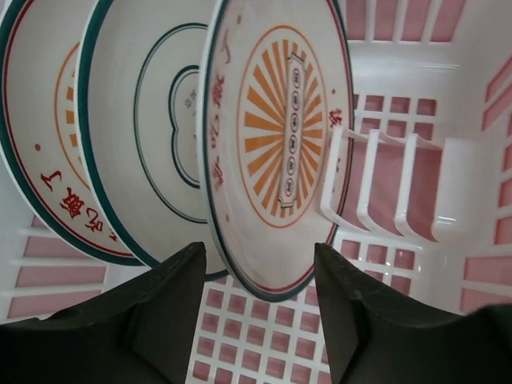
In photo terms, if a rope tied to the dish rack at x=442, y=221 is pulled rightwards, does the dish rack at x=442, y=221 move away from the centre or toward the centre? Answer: away from the centre
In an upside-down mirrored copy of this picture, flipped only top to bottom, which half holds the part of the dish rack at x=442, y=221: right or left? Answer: right
